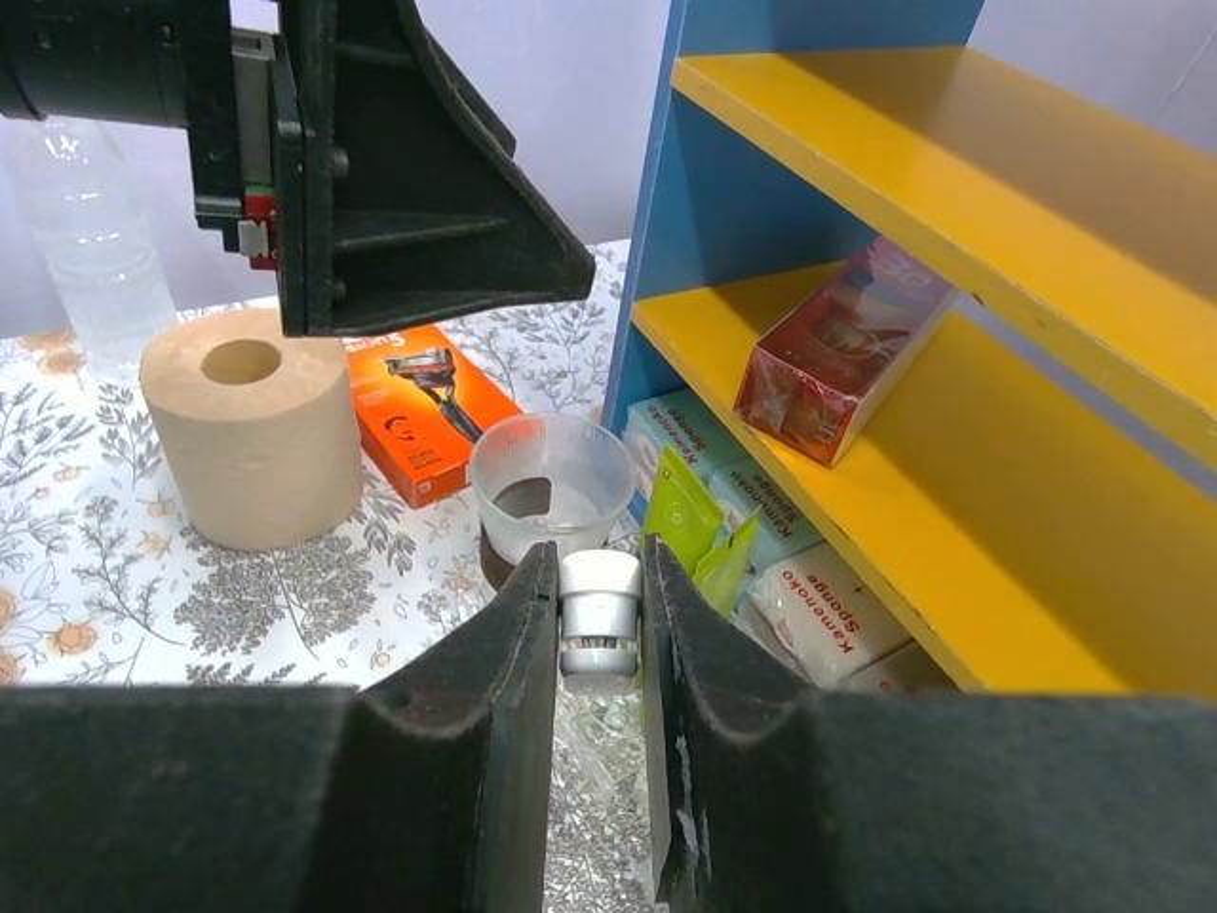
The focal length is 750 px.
What's the distance from my viewpoint to the toilet roll? Use centimeters. Roughly is fine.
38 centimeters
Let me know the length of the toilet roll. Use centimeters. Roughly is fine.
14 centimeters
Distance, the toilet roll at (238, 428) to the orange razor box at (419, 409)? Use centimeters. Roughly is fine.
15 centimeters
